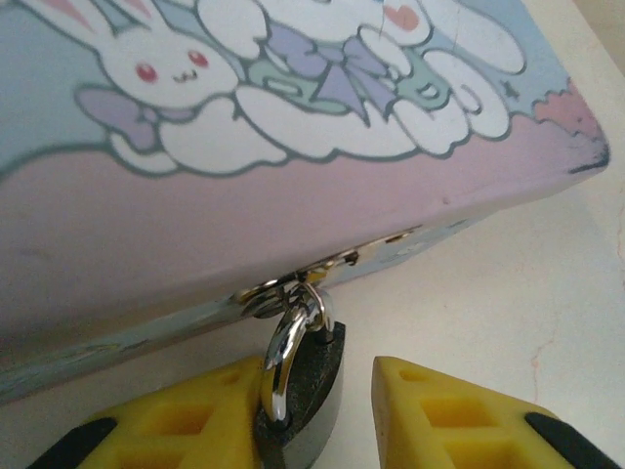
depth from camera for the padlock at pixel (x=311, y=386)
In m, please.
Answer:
0.076
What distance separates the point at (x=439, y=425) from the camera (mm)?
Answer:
72
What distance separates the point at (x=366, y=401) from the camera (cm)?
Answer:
11.9
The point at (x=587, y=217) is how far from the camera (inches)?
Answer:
9.8
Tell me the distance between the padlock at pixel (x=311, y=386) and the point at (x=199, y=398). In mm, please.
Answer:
21
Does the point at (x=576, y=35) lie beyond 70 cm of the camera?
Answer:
nope
